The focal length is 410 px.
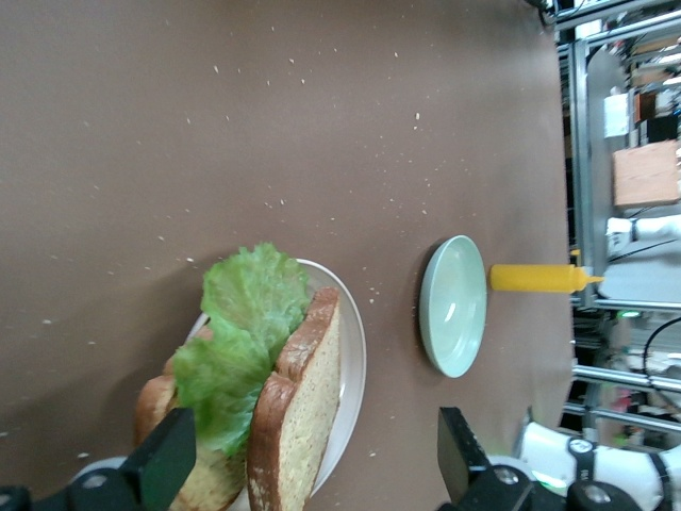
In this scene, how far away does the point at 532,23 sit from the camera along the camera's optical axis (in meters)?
0.991

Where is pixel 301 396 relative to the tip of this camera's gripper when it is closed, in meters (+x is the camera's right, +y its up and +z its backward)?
(-0.010, -0.003, -0.031)

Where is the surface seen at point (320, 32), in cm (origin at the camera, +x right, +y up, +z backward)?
(-2.2, 20.9, -37.5)

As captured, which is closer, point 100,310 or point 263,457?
point 263,457

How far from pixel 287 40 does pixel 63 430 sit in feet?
1.043

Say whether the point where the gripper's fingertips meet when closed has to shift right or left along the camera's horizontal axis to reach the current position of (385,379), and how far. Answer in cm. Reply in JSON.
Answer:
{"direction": "right", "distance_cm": 5.7}

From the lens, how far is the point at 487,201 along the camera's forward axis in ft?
2.421

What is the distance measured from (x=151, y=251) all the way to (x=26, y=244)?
64mm

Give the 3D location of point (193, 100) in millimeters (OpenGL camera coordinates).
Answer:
(-101, 107, -274)

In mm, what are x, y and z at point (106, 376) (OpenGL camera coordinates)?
(-136, -66, -234)

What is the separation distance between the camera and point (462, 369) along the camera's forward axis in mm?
583

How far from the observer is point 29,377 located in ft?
0.671

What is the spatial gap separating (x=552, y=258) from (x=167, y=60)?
3.872 feet

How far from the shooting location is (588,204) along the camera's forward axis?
1.932m

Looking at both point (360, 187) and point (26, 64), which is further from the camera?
point (360, 187)

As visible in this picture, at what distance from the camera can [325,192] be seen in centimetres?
38.4

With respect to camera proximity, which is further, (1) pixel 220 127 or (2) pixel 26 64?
(1) pixel 220 127

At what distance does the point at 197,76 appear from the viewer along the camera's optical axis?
27.7 cm

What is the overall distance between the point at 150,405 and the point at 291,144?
0.744ft

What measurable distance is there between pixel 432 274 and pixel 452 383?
0.691 ft

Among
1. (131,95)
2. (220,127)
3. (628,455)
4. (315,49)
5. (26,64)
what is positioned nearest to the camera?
(26,64)

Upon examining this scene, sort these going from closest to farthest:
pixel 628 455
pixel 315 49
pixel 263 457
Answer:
1. pixel 263 457
2. pixel 315 49
3. pixel 628 455

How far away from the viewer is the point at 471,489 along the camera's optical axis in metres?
0.101

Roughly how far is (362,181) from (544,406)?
0.991 m

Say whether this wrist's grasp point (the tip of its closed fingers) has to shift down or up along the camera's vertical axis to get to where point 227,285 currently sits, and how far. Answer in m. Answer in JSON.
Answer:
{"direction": "up", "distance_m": 0.048}

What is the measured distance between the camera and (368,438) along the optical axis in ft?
1.458

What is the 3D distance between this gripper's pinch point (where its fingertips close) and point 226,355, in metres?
0.084
